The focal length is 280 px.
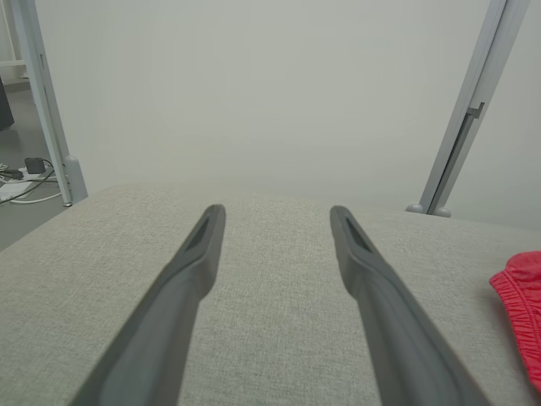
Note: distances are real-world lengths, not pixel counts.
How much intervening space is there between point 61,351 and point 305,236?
242 mm

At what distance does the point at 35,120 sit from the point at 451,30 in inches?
103.17

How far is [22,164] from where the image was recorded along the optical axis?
1444mm

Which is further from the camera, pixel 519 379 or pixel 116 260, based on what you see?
pixel 116 260

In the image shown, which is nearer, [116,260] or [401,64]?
[116,260]

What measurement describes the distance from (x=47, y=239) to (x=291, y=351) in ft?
1.00

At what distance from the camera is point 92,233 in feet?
1.09

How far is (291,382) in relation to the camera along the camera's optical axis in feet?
0.62

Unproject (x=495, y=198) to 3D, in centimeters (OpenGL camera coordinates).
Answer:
(55.9, 1.0, -64.7)

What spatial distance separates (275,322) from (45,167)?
4.983 ft

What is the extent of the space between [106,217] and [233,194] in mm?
173

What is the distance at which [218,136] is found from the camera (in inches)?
27.97

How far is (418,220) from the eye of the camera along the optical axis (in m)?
0.39

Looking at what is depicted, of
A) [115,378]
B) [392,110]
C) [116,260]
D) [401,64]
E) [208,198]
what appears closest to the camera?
[115,378]

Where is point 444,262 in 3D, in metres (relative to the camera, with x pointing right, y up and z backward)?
(0.194, -0.067, -0.297)

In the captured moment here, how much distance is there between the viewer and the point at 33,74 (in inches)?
28.78

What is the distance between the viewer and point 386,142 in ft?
2.09

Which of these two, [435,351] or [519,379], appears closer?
[435,351]

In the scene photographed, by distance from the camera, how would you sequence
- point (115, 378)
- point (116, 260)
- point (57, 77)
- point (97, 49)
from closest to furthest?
point (115, 378) < point (116, 260) < point (97, 49) < point (57, 77)

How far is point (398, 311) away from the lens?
63 mm

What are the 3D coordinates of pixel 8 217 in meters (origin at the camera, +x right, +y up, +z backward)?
(-0.982, -0.056, -1.052)

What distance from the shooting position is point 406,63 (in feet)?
1.80

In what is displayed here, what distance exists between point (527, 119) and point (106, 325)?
81.1 centimetres
